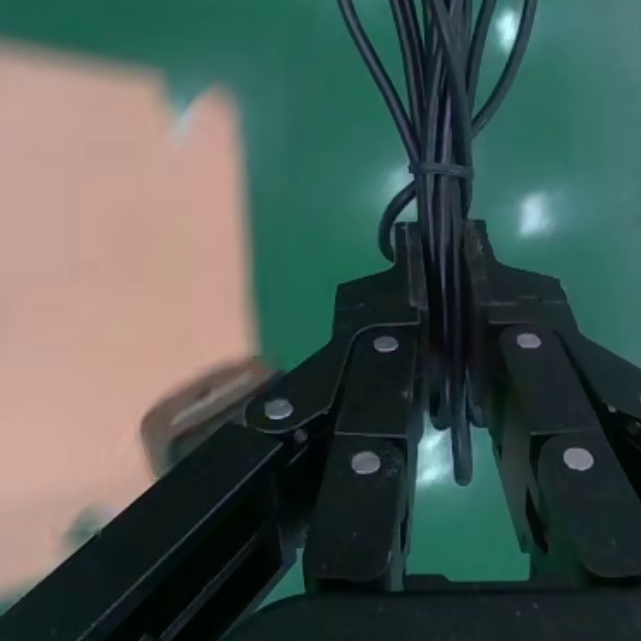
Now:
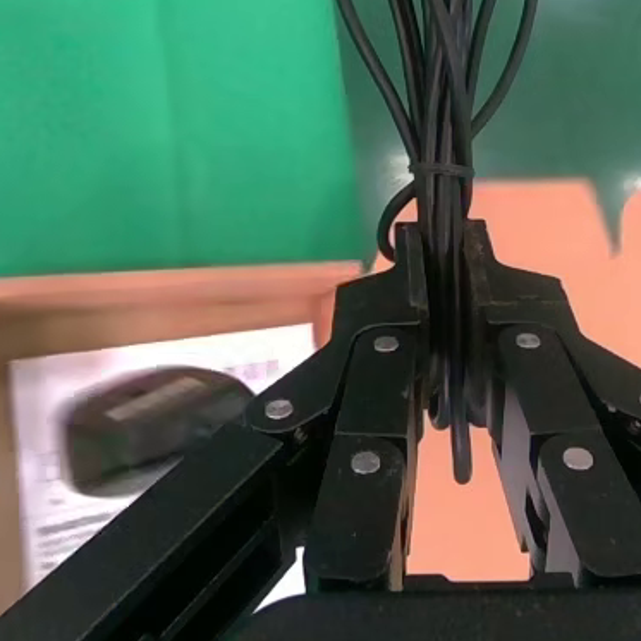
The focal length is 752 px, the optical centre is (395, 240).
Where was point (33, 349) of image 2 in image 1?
out of view
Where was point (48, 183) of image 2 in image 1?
out of view
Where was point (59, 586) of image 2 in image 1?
on the gripper
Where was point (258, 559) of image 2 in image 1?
on the gripper
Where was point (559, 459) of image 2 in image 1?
on the gripper
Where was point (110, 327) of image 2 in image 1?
out of view
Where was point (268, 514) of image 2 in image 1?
on the gripper
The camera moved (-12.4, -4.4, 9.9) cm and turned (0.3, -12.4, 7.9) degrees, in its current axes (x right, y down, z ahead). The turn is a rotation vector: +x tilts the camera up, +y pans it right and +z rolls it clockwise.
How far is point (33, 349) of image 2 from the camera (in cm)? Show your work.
Match in image 1: out of view, so can't triangulate
Depth ≈ 32.6 cm
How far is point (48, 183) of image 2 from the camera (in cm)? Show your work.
Match in image 1: out of view, so can't triangulate
Depth ≈ 35.8 cm
